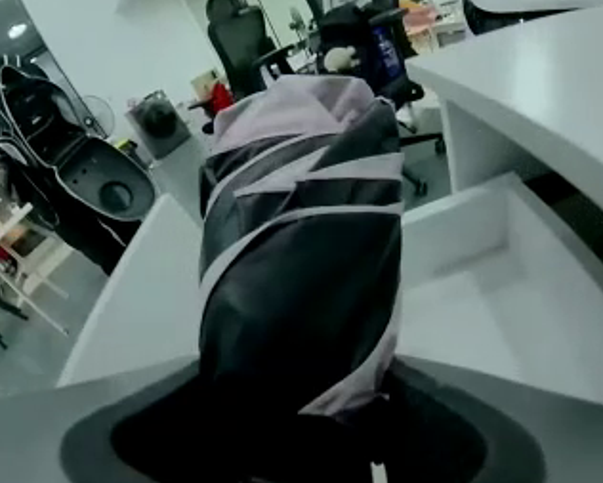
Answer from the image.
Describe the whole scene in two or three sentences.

A folded black and grey fabric item, which looks like an umbrella, is held upright in front of the camera by a dark gripper. Behind it is an open, empty-looking white drawer or tray beneath a white desktop. The background shows an office-like room with office chairs, an open dark case on the left and a grey floor.

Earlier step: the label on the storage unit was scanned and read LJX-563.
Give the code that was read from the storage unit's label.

LJX-563

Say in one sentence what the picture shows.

A gripper holds a folded black and grey umbrella-like item in front of an open white drawer in an office-like room.

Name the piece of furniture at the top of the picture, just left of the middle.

A black office chair

The spot at (476, 170) is how far from the umbrella @ (300, 241)? Tell me briefly.

roughly 222 mm

